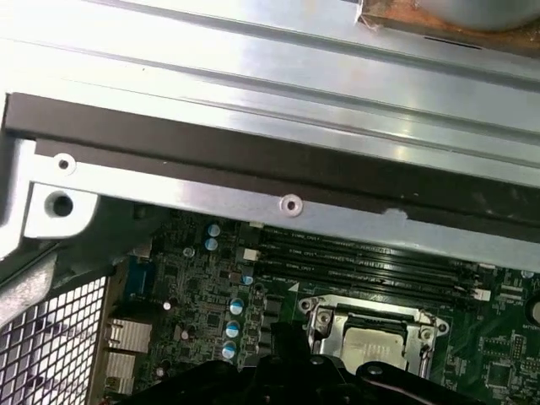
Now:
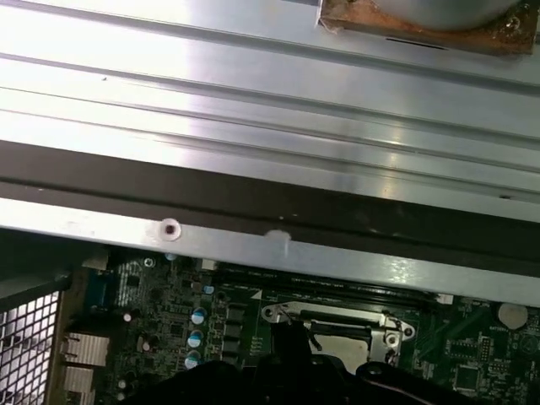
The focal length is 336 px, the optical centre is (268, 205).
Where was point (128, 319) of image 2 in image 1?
[168, 307]
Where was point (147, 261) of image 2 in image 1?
[186, 250]
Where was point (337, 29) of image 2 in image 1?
[377, 27]
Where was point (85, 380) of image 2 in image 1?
[127, 366]
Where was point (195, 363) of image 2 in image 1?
[231, 353]
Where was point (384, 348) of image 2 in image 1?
[419, 343]
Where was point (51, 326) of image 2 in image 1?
[98, 311]
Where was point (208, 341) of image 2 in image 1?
[244, 332]
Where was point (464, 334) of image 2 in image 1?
[497, 332]
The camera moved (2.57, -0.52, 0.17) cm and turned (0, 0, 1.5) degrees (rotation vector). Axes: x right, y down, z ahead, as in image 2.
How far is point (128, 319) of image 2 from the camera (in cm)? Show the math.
Match in image 1: (168, 307)
Lens distortion: small
Corrected for the turn = (168, 307) rotated by (0, 0, -1.5) degrees = (171, 310)
Shift in x = 171 - 128 = 43 px
Pixels from centre = 171 - 268 = -97 px
Depth = (focal length * move right - pixels from centre * move ahead) / shift = (336 * 2.57 - (-97) * 0.17) / 43 = (863.52 - (-16.49)) / 43 = 880.01 / 43 = 20.5 cm
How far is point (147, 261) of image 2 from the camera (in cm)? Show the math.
Match in image 1: (186, 250)
Lens distortion: small
Corrected for the turn = (186, 250) rotated by (0, 0, -1.5) degrees = (187, 252)
Shift in x = 187 - 147 = 40 px
Pixels from centre = 187 - 268 = -81 px
Depth = (focal length * move right - pixels from centre * move ahead) / shift = (336 * 2.57 - (-81) * 0.17) / 40 = (863.52 - (-13.77)) / 40 = 877.29 / 40 = 21.9 cm
